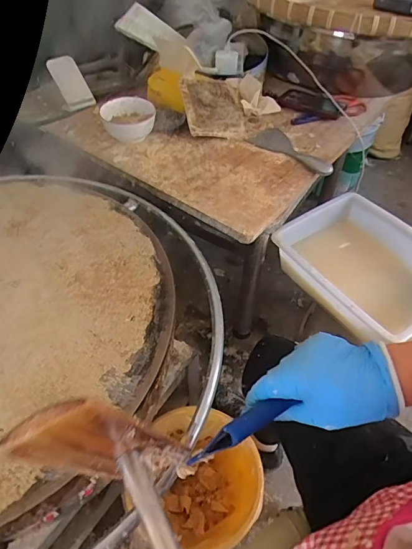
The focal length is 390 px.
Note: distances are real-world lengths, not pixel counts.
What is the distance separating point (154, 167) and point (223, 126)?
206 millimetres

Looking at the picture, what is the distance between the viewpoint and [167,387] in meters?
0.735

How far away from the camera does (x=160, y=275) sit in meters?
0.599

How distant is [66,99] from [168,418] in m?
0.799

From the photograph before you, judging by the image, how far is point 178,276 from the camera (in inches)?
51.26

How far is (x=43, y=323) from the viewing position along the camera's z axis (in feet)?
1.763

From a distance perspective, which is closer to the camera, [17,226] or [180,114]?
[17,226]

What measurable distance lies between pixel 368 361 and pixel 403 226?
68.4 centimetres

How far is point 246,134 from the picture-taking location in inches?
36.10

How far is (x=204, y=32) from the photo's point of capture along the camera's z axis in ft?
3.404

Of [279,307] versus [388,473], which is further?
[279,307]

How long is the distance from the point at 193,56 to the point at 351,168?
2.775 ft

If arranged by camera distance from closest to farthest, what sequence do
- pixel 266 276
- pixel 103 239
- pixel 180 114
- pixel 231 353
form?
1. pixel 103 239
2. pixel 180 114
3. pixel 231 353
4. pixel 266 276

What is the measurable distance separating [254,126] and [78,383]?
2.391ft

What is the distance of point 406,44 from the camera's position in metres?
0.865

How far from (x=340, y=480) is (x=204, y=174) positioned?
59.0cm

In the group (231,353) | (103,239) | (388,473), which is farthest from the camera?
(231,353)

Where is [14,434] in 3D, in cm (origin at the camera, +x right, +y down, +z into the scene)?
(-9.3, 7.8, 19.1)

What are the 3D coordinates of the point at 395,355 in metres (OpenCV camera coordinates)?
(0.160, 0.068, 0.329)

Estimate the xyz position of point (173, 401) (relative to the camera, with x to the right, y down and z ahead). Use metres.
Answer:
(-0.070, 0.278, 0.853)

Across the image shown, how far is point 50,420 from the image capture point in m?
0.191

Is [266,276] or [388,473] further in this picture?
[266,276]

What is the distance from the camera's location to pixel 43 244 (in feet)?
2.108
